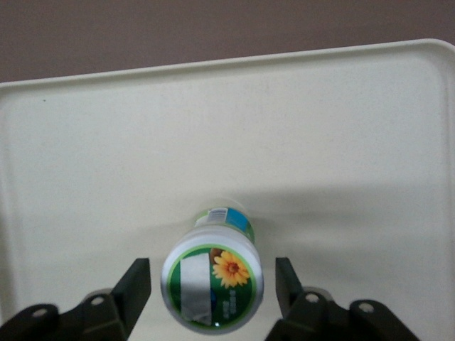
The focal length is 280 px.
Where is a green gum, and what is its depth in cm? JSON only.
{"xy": [212, 285], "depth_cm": 14.4}
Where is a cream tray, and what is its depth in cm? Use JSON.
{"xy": [355, 143], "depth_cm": 21.6}
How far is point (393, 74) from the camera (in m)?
0.211
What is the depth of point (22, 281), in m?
0.235
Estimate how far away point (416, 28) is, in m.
0.210
